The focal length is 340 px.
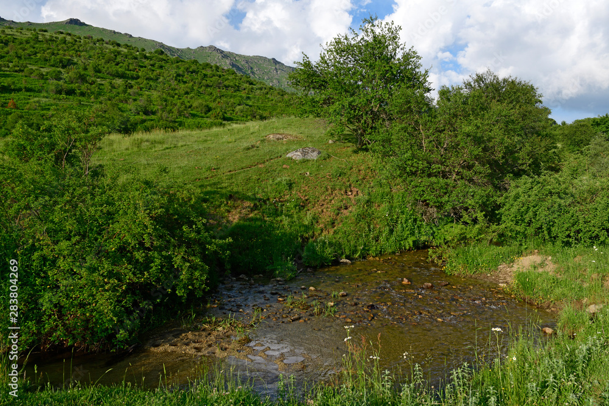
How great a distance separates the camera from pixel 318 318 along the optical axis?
9.80m

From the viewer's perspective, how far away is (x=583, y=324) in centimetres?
827

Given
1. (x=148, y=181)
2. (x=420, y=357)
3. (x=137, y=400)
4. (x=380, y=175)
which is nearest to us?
(x=137, y=400)

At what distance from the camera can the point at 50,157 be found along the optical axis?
10703 mm

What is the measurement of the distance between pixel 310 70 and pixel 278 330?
22.2 metres

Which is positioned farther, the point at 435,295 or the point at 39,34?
the point at 39,34

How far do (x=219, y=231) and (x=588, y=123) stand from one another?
61631mm

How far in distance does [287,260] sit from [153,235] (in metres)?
6.51

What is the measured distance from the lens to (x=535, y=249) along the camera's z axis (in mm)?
13570

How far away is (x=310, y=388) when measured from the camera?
6.26 m

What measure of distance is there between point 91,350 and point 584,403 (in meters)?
9.48

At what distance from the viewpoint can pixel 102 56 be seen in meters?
63.1

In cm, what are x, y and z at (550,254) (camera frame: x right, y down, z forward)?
(919, 191, 1273)

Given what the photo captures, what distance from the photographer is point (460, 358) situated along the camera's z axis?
24.9ft

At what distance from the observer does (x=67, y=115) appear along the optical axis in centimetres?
1248

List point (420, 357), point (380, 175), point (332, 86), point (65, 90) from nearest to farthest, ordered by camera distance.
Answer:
point (420, 357), point (380, 175), point (332, 86), point (65, 90)

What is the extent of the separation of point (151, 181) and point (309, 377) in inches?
298

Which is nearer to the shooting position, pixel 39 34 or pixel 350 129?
pixel 350 129

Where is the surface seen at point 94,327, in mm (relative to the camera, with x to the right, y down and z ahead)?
(-4865, 2887, 7867)

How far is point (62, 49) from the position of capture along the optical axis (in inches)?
2467

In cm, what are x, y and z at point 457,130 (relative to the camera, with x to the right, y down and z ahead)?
(773, -367, 1723)

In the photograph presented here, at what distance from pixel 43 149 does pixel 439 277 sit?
47.9 ft

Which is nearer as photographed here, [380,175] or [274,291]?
[274,291]
